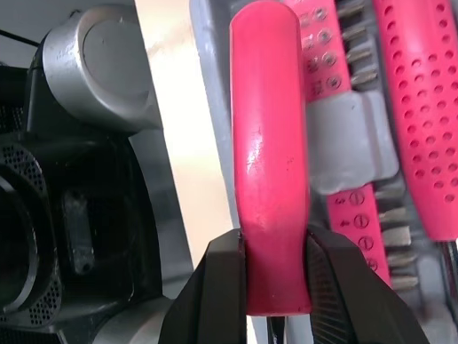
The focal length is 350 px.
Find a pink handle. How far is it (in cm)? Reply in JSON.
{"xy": [267, 97], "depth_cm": 8.7}
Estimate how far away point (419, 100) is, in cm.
10.4
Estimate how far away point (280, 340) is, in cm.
9.2
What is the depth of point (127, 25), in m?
0.255
